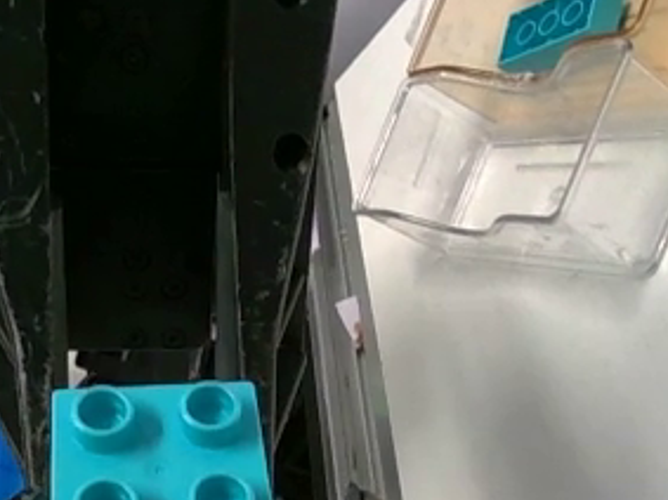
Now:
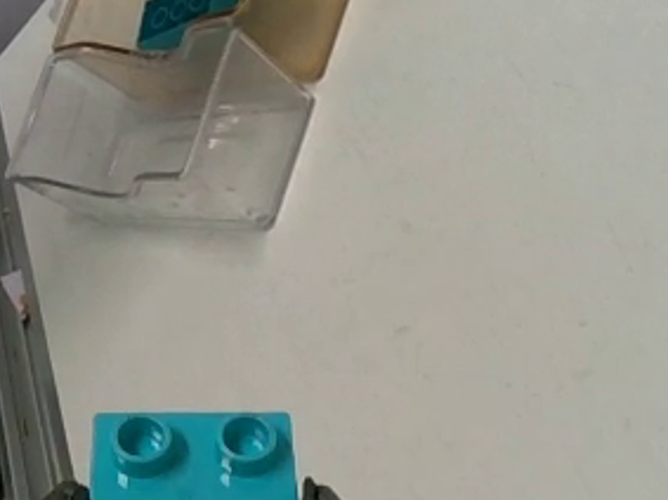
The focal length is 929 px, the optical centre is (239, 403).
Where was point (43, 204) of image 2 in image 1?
[387, 234]
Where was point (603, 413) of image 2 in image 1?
out of view
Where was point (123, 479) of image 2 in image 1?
moved
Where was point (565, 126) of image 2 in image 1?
out of view
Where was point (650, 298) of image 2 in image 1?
out of view
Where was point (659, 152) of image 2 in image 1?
out of view
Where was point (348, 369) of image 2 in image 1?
out of view
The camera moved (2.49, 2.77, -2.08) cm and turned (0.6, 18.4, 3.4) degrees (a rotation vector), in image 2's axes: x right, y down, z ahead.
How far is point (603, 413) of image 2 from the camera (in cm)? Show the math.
Same point in image 1: out of view, so can't triangulate
Estimated depth ≈ 32.0 cm
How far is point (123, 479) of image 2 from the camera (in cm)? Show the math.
Same point in image 1: it moved, so can't triangulate
Estimated depth ≈ 13.8 cm
